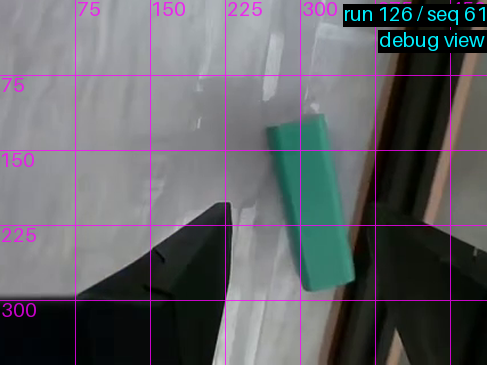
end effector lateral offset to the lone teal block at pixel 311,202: right by 1.3 centimetres
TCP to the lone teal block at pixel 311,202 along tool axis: 5.3 centimetres
